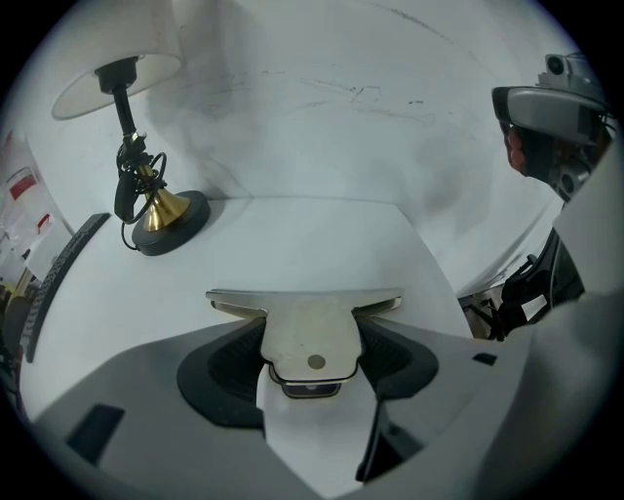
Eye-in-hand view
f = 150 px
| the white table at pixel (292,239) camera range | 7 in |
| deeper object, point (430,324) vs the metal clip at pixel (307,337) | point (430,324) |
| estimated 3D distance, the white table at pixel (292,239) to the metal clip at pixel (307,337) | 5 in |
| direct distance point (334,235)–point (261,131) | 7 in |
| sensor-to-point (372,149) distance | 8 in |
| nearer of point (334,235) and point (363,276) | point (363,276) |
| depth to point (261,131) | 7 in |
